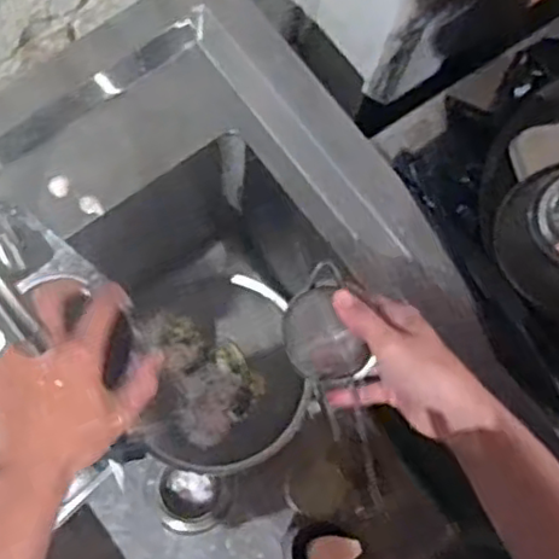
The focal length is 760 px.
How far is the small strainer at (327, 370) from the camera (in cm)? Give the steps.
Endpoints: (306, 284), (381, 503)
Actual span ≈ 18.2 cm
Span in pixels = √((381 - 306)² + (503 - 284)²) = 231 px
Distance from the camera = focal length · actual span / span in pixels = 760 · 18.2 / 231 = 59.9 cm
